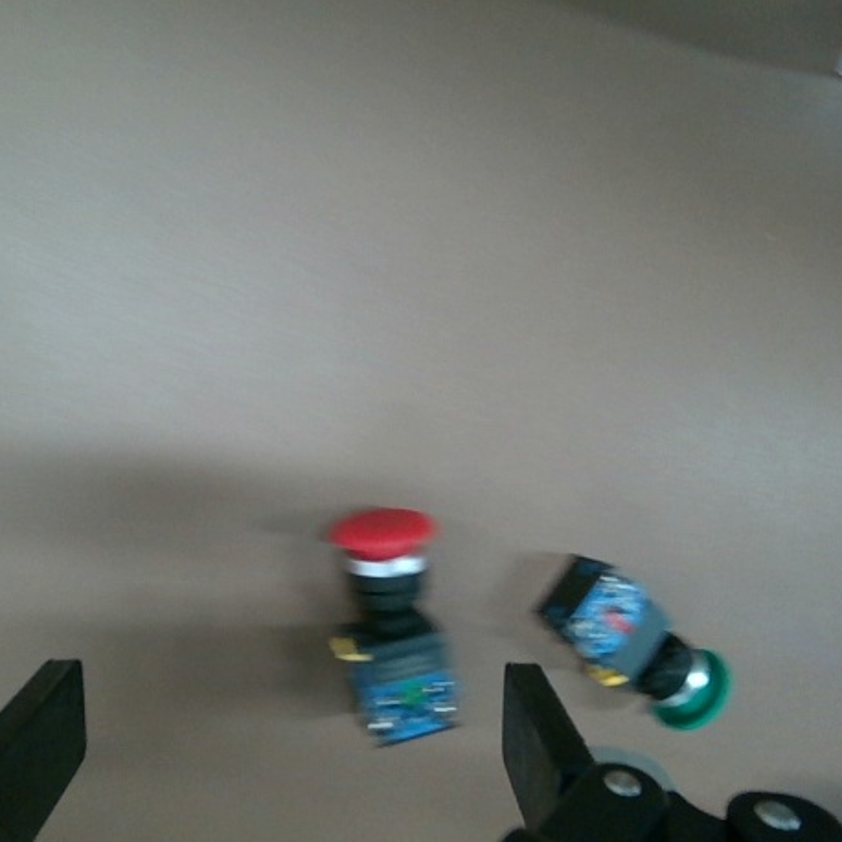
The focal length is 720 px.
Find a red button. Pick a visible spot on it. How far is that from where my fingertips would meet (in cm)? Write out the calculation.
Where the fingertips would meet: at (295, 678), depth ≈ 16.4 cm
Red button: at (385, 534), depth ≈ 28.3 cm
Forward = object depth − fingertip depth = 28.3 − 16.4 = 11.9 cm
Right of the fingertips ≈ 2.8 cm
Down from the fingertips ≈ -1.3 cm
Distance = √(forward² + right² + down²) = √(11.9² + 2.8² + (-1.3)²) = 12.3 cm
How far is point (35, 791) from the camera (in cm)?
12.7
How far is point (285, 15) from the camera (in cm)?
28.2
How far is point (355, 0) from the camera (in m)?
0.29
